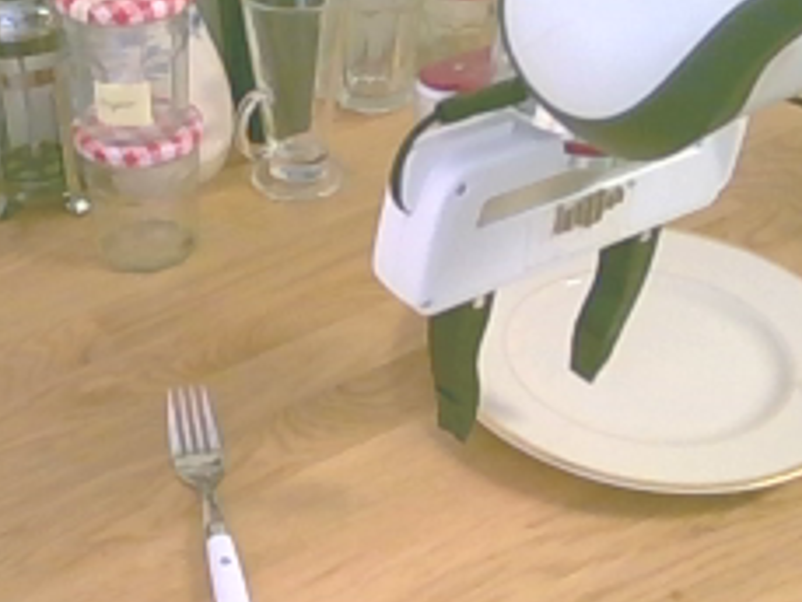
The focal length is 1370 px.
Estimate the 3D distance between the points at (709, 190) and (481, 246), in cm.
14.5
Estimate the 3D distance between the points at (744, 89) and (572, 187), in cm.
20.0
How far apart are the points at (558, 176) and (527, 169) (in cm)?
2.5
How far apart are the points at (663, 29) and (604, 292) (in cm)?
29.9
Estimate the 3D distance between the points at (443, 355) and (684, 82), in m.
0.268
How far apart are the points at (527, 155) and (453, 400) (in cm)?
14.6
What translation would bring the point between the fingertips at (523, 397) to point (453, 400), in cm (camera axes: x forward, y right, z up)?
-3.5, -4.1, 0.0
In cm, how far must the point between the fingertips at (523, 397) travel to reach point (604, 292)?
6.8
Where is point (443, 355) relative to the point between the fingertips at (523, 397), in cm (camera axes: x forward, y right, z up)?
-4.7, -4.8, 2.2
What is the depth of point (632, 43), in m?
0.416
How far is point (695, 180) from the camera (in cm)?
65.8
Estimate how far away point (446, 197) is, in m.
0.567
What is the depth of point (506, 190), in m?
0.590
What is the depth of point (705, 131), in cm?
42.9
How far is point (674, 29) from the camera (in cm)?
40.7
